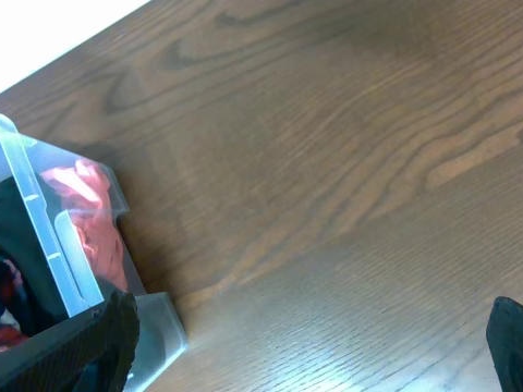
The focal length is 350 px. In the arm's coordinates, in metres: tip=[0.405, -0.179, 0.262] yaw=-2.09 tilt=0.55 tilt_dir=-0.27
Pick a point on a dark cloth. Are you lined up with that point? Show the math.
Dark cloth: pixel (2, 237)
Spot straight below the gripper: (355, 257)
Gap right in the picture ≈ -0.308 m
Gap up in the picture ≈ 0.017 m
Picture right, in the arm's axes = (cos(yaw), sin(yaw)) = (cos(-2.09), sin(-2.09)) = (-0.496, -0.868)
Picture up, in the arm's axes = (-sin(yaw), cos(yaw)) = (0.868, -0.496)
Move = gap right · picture right + gap up · picture up = -0.308 · (-0.496, -0.868) + 0.017 · (0.868, -0.496) = (0.168, 0.259) m
Target = tip + move = (0.405, -0.179) + (0.168, 0.259) = (0.573, 0.080) m
Length of the move = √(0.168² + 0.259²) = 0.309 m
Lined up (within 0.02 m)? 0.309 ≥ 0.02, so no
